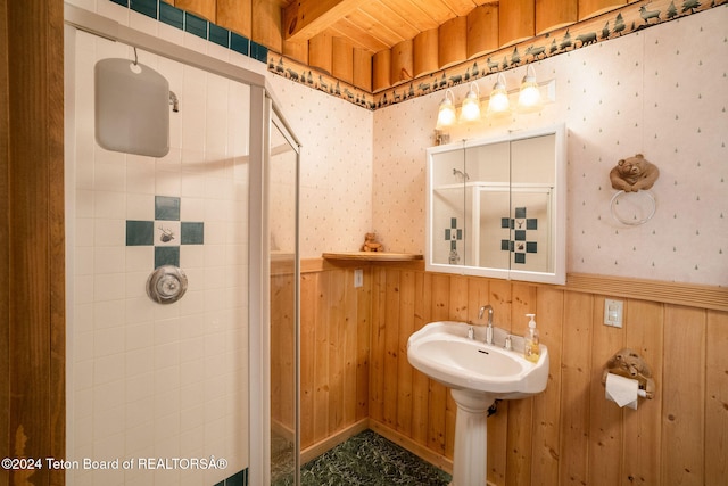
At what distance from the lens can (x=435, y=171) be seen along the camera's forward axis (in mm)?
1857

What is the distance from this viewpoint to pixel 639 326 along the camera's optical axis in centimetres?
127

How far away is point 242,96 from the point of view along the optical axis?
1.43m

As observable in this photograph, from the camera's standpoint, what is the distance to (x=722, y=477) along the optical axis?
1.12 meters

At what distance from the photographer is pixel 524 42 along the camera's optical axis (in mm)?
1564

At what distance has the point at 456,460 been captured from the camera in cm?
151

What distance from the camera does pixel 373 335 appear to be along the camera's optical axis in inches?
87.5

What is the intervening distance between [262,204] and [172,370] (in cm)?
90

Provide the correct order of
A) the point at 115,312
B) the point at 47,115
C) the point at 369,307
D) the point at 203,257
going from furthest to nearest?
the point at 369,307 → the point at 203,257 → the point at 115,312 → the point at 47,115

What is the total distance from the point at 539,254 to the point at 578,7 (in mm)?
1121

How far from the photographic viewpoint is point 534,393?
1.27 metres

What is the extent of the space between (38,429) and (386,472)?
6.21 ft

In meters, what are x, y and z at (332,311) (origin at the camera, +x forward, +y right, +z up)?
(2.02, -0.20, -0.45)

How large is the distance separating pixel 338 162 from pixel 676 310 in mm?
1806

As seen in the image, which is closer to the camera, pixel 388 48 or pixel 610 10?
pixel 610 10

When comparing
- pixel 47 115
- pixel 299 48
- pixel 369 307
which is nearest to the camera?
pixel 47 115

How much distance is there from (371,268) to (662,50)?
179 centimetres

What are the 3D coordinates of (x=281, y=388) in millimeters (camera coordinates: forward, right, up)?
(1160, -309, -546)

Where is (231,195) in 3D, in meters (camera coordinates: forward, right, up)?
(1.39, -0.60, 0.21)

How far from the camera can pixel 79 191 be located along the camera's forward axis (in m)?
1.03

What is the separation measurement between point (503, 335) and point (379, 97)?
174cm

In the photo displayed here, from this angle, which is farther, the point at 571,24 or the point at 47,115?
the point at 571,24

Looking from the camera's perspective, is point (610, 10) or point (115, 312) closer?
point (115, 312)
